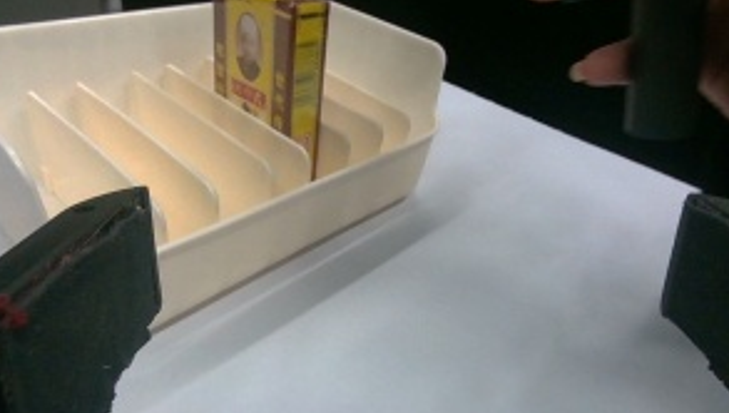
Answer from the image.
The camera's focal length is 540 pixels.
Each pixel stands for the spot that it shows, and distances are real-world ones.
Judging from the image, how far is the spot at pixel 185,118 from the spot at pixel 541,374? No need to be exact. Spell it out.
Twenty-one centimetres.
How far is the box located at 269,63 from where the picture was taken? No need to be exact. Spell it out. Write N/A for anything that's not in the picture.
Twenty-five centimetres.
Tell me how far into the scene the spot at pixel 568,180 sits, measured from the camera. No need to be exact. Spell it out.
Forty centimetres.
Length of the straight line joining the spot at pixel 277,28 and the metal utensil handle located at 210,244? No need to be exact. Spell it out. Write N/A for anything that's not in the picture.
N/A
